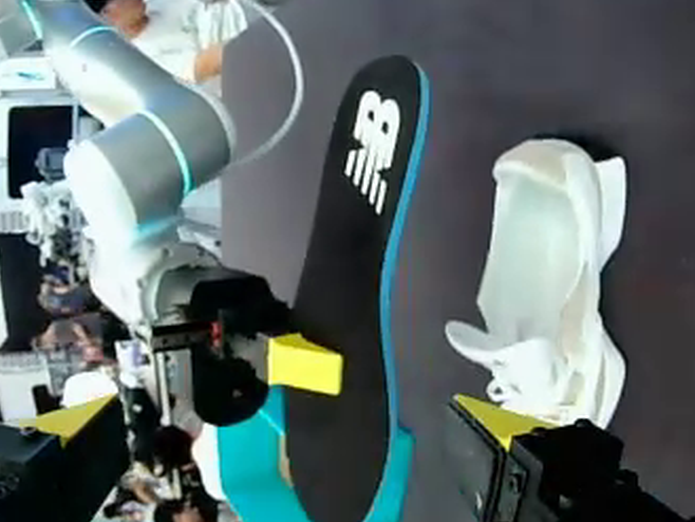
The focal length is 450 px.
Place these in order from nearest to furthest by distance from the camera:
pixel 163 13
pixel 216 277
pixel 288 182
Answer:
pixel 216 277
pixel 288 182
pixel 163 13

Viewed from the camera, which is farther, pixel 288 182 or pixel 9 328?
pixel 9 328

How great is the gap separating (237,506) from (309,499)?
2.129 feet

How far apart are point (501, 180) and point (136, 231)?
1.062ft

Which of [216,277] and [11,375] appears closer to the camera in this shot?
[216,277]

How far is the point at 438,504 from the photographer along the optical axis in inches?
20.28

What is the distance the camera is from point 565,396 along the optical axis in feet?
0.96

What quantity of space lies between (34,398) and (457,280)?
22.517 feet

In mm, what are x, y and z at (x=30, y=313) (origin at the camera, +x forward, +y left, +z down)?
(5075, 4371, 817)

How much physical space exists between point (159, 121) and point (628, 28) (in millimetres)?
442

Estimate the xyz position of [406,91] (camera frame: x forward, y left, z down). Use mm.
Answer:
(193, -29, -76)

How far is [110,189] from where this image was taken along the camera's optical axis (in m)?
0.36

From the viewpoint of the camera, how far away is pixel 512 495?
0.07m

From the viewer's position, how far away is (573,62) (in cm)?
34.0

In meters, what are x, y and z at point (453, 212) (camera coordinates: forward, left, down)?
(0.480, -0.117, -0.052)

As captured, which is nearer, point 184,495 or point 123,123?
point 123,123

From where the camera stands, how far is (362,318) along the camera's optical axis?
20.8cm

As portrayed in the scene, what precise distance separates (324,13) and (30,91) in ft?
21.43

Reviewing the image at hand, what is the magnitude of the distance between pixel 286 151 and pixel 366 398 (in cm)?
61.5

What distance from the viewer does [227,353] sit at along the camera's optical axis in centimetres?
26.7

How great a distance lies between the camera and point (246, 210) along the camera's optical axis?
0.91 m

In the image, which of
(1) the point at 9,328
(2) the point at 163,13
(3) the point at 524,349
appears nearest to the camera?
(3) the point at 524,349

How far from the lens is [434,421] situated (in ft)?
1.71
